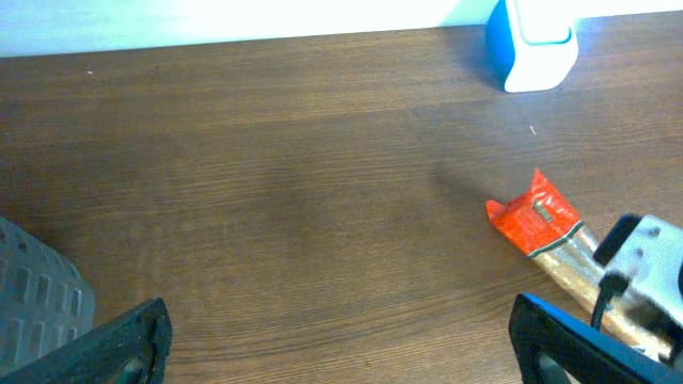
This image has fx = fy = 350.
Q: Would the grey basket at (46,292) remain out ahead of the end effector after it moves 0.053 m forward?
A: Yes
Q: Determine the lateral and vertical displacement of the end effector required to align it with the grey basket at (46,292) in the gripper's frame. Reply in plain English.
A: The alignment correction needed for the grey basket at (46,292) in the gripper frame is 0.223 m to the left and 0.109 m down.
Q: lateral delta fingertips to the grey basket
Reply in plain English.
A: The left-right offset of the grey basket with respect to the end effector is 0.223 m to the left.
